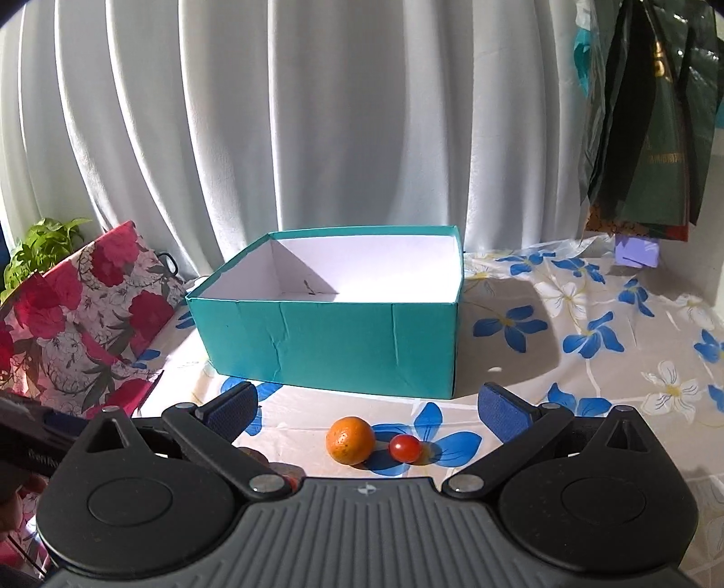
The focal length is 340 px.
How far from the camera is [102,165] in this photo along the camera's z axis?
506 mm

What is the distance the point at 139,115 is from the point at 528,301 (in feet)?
2.411

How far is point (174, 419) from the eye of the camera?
0.249ft

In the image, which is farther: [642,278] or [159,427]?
[642,278]

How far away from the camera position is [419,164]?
21.41 inches

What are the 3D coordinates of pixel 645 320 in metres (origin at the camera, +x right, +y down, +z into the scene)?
(0.405, 0.024, 0.365)

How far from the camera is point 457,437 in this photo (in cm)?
27.7

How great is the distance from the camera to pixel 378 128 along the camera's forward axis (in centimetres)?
51.2

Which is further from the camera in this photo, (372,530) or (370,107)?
(370,107)

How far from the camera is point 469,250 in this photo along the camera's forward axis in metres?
0.619

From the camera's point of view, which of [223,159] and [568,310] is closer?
[568,310]

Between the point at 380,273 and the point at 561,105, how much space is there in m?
0.442

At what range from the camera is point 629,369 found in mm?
299

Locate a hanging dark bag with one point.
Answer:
(647, 136)

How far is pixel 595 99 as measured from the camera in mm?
309

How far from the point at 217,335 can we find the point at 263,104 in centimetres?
39.5

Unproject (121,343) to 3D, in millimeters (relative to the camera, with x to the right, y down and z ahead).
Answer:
(-375, 60, 417)

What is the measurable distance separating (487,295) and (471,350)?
132mm
